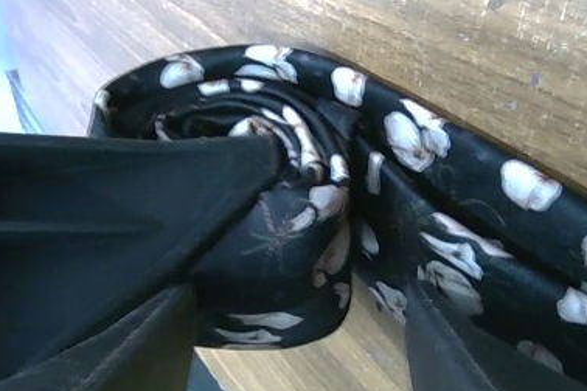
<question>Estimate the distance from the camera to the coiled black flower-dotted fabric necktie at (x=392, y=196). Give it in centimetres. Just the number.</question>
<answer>14.5</answer>
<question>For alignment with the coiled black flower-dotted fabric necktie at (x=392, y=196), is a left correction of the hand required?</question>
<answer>No</answer>
